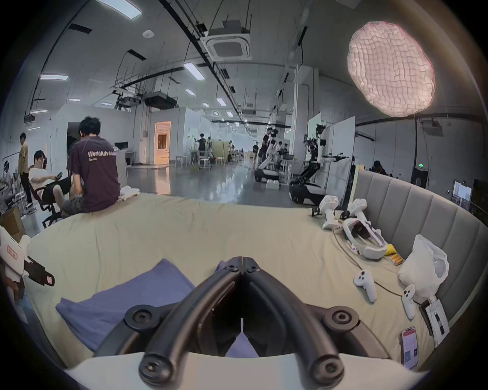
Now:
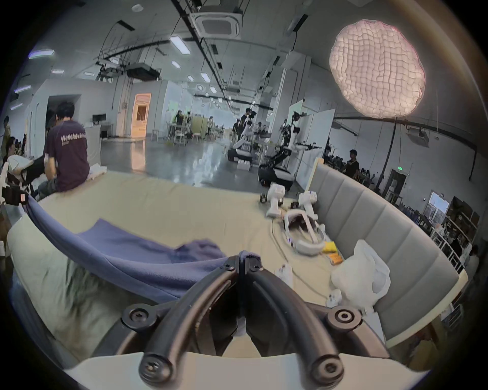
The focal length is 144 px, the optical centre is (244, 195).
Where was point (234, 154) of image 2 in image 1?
[261, 174]
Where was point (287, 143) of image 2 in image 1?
[315, 157]
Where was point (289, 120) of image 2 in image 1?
[312, 134]
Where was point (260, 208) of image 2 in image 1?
[314, 222]
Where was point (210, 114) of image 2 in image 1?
[229, 138]
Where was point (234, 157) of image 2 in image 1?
[261, 178]
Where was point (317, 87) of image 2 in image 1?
[328, 98]
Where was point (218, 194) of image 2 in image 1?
[269, 211]
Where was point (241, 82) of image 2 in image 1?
[255, 103]
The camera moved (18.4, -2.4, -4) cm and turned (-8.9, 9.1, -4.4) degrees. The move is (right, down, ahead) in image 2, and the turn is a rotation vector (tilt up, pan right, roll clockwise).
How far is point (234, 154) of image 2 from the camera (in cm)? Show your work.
Match in image 1: (261, 174)
Lens distortion: small
With the camera's turn undone = (261, 174) rotated by (8.9, -9.1, 4.4) degrees = (241, 151)
Parallax in x = 241 - 234 = 7 px, too small to triangulate
Depth by eye ≈ 385.2 cm
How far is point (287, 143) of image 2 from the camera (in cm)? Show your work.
Match in image 1: (315, 157)
Lens distortion: too large to triangulate
Depth by eye ≈ 246.3 cm
